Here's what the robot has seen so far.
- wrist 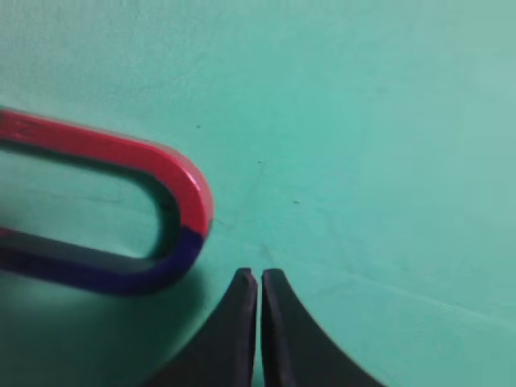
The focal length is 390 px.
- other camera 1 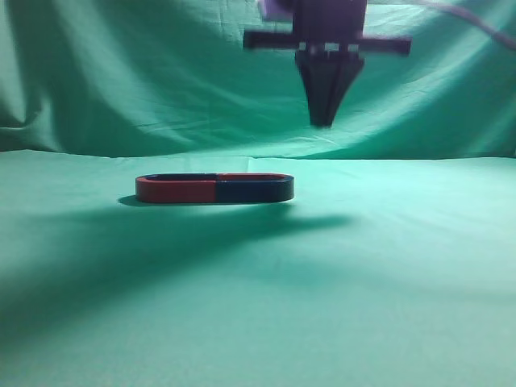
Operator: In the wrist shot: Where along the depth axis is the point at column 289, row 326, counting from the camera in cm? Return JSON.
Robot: {"result_cm": 8.2}
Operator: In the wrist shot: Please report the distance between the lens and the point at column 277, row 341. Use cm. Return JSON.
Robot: {"result_cm": 7.7}
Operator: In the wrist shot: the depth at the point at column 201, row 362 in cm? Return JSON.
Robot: {"result_cm": 6.9}
